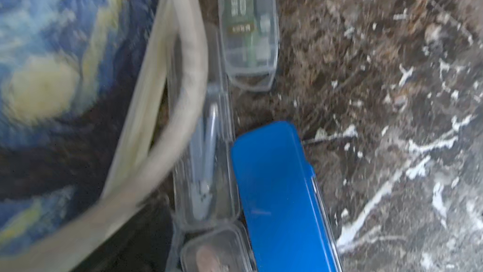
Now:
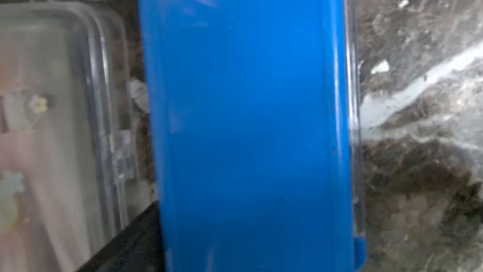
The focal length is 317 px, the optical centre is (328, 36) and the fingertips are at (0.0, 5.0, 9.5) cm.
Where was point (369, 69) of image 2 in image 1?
[340, 215]
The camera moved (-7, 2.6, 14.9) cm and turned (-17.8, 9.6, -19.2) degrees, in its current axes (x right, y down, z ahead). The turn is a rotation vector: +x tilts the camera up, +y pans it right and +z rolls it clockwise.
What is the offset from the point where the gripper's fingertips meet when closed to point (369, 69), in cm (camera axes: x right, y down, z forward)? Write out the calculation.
Same point in image 1: (340, 215)
Lens distortion: small
Without the rotation = (340, 215) rotated by (17.8, -9.6, 19.2) degrees = (250, 91)
Parallax in x = 250 − 369 = -119 px
Pixels from centre = 250 − 328 = -78 px
Depth = (focal length × move right − pixels from centre × move ahead) / parallax = (317 × (-7) − (-78) × 14.9) / (-119) = (-2219 − (-1162.2)) / (-119) = -1056.8 / (-119) = 8.9 cm
Right of the camera = (x − centre x) × depth / focal length = (369 − 328) × 8.9 / 317 = 1.2 cm
Down from the camera = (y − centre y) × depth / focal length = (69 − 36) × 8.9 / 317 = 0.9 cm
From the fingertips = (right, down, depth) − fingertips = (1.2, 0.9, 8.9) − (0.0, 5.0, 9.5) = (1.2, -4.1, -0.6) cm
If I closed now, would that point be between the fingertips? no
